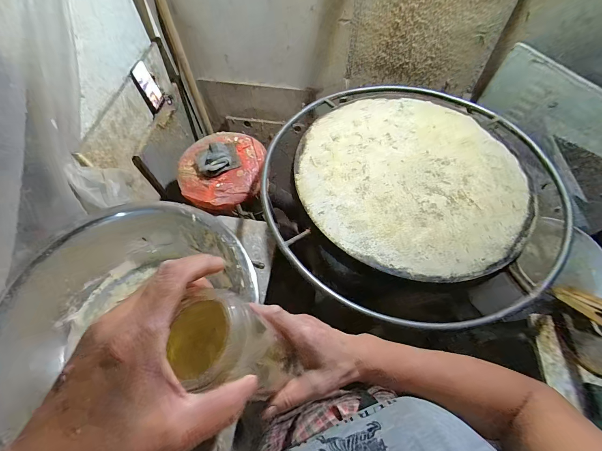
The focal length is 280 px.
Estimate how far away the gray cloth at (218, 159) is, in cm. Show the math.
Opposite edges: (195, 162), (240, 162)
Real span across the line of sight ≈ 15.1 cm
Span in pixels = 240 − 195 = 45 px
Depth = focal length × real span ÷ span in pixels = 280 × 15.1 ÷ 45 = 94.0 cm
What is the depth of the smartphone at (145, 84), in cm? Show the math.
Opposite edges: (134, 64), (160, 109)
Real span across the line of sight ≈ 18.3 cm
Span in pixels = √((160 − 134)² + (109 − 64)²) = 52 px
Depth = focal length × real span ÷ span in pixels = 280 × 18.3 ÷ 52 = 98.5 cm
